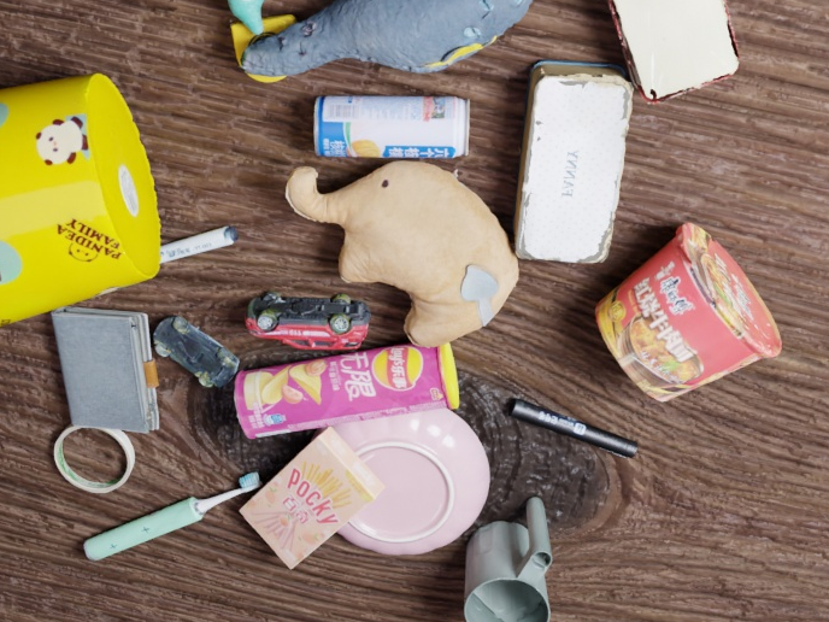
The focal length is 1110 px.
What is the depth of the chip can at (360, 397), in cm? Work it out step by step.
Edge pixels: (234, 406), (457, 373)
Real span parallel to the image plane ≈ 22.0 cm
Apparent span = √((457 − 234)² + (406 − 373)²) = 225 px
Distance from the camera = focal length × real span ÷ apparent span = 1110 × 22.0 ÷ 225 = 108.5 cm
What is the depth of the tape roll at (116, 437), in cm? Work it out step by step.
Edge pixels: (53, 458), (135, 458)
Real span parallel to the image plane ≈ 8.8 cm
Apparent span = 135 − 53 = 82 px
Distance from the camera = focal length × real span ÷ apparent span = 1110 × 8.8 ÷ 82 = 119.1 cm
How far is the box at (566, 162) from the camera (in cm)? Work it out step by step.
Edge pixels: (583, 62), (562, 262)
Real span parallel to the image plane ≈ 17.5 cm
Apparent span = √((583 − 562)² + (262 − 62)²) = 201 px
Distance from the camera = focal length × real span ÷ apparent span = 1110 × 17.5 ÷ 201 = 96.6 cm
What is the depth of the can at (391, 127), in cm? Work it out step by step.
Edge pixels: (315, 127), (469, 127)
Real span parallel to the image plane ≈ 13.6 cm
Apparent span = 469 − 315 = 154 px
Distance from the camera = focal length × real span ÷ apparent span = 1110 × 13.6 ÷ 154 = 98.0 cm
